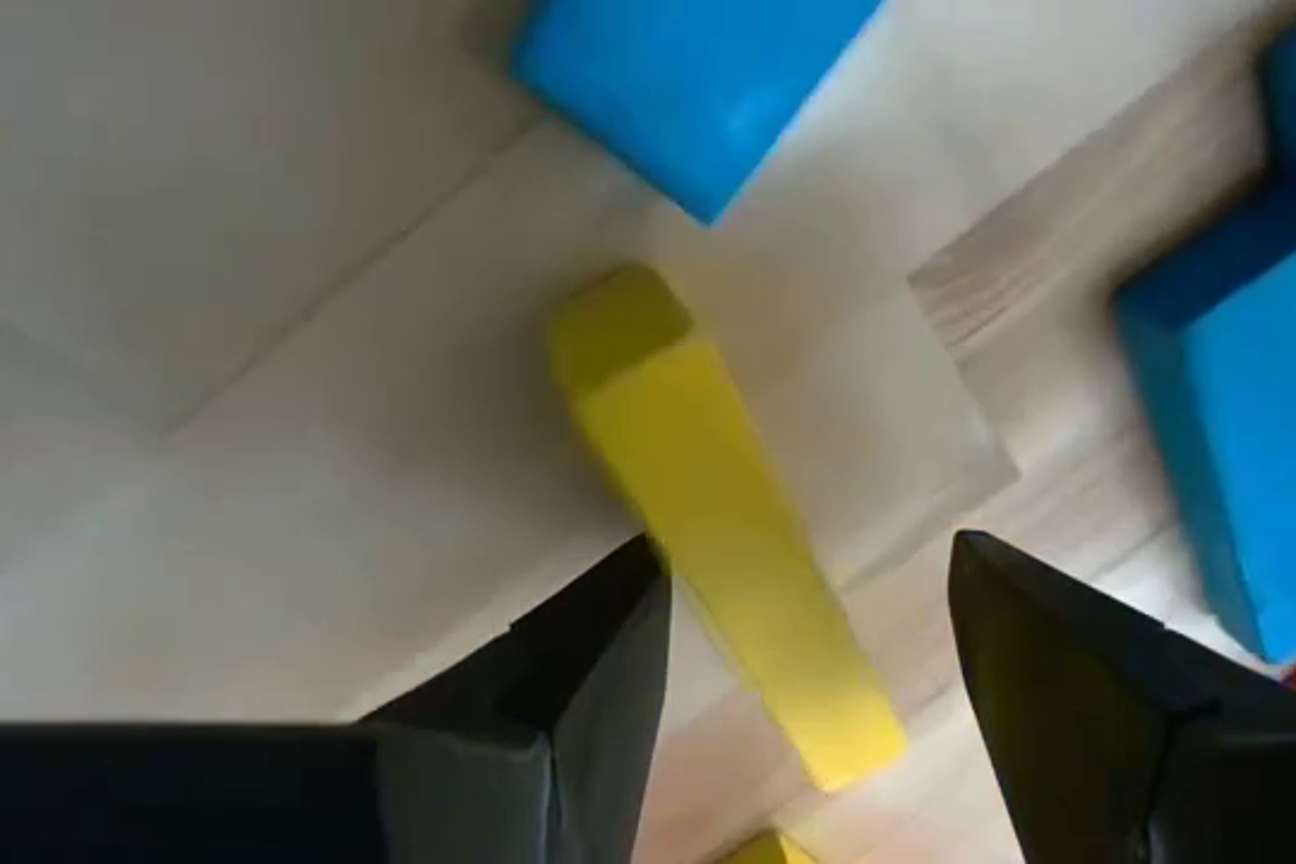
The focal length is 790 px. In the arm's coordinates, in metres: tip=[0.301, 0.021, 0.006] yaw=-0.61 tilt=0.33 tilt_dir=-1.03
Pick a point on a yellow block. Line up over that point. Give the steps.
Yellow block: at (723, 541)
Where the gripper would land: (811, 568)
Error right in the picture ≈ -0.015 m
Error up in the picture ≈ 0.013 m
Picture right, in the arm's axes = (cos(yaw), sin(yaw)) = (cos(-0.61), sin(-0.61)) = (0.820, -0.573)
Picture up, in the arm's axes = (-sin(yaw), cos(yaw)) = (0.573, 0.820)
Move = error right × picture right + error up × picture up = -0.015 × (0.820, -0.573) + 0.013 × (0.573, 0.820) = (-0.005, 0.019) m
New position = tip + move = (0.301, 0.021) + (-0.005, 0.019) = (0.296, 0.040) m
Distance to move = √((-0.005)² + 0.019²) = 0.01965 m
Lined up already (within 0.02 m)? 0.01965 < 0.02, so yes
